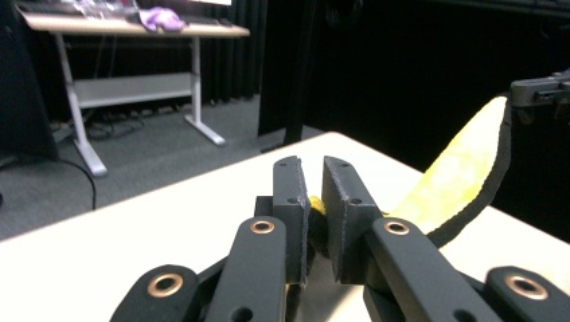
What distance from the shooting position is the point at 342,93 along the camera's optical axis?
1.78m

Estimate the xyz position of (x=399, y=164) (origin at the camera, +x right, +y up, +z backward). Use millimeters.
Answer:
(254, -7, -645)

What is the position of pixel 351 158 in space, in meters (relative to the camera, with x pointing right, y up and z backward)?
(0.146, 0.005, -0.643)

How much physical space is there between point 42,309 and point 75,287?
1.18 inches

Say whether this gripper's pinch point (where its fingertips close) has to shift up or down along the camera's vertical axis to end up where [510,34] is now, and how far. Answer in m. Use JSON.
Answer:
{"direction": "up", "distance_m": 0.496}

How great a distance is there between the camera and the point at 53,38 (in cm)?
177.1

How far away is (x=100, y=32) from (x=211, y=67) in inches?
56.92

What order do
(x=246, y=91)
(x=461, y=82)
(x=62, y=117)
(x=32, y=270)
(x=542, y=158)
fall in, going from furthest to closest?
(x=246, y=91) > (x=62, y=117) > (x=461, y=82) > (x=542, y=158) > (x=32, y=270)

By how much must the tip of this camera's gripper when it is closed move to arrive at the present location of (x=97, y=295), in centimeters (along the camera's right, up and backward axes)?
(-20.7, -13.5, -19.1)

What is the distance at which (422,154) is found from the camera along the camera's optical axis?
151.5 centimetres

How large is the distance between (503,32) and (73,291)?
149.1cm

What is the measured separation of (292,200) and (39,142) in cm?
182.7

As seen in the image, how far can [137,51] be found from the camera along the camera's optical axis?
6.918 feet

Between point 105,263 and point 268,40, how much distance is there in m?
1.50

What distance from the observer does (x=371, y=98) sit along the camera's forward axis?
1640mm

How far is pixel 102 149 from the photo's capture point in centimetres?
189.5

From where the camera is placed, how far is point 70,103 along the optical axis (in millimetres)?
1679

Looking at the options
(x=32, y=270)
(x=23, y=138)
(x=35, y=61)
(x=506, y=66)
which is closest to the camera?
(x=32, y=270)

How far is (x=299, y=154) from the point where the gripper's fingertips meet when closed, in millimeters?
518

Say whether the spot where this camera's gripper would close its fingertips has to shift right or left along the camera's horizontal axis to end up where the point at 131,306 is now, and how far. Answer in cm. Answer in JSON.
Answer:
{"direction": "left", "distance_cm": 3.6}

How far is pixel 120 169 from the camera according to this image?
5.676 feet

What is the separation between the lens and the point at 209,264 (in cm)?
35.8

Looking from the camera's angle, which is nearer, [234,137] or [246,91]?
[234,137]

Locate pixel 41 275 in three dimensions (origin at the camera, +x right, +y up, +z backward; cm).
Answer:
(-26.7, -12.5, -31.7)

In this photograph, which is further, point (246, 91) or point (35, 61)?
point (246, 91)

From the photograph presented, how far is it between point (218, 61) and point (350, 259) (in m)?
2.84

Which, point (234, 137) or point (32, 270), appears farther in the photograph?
point (234, 137)
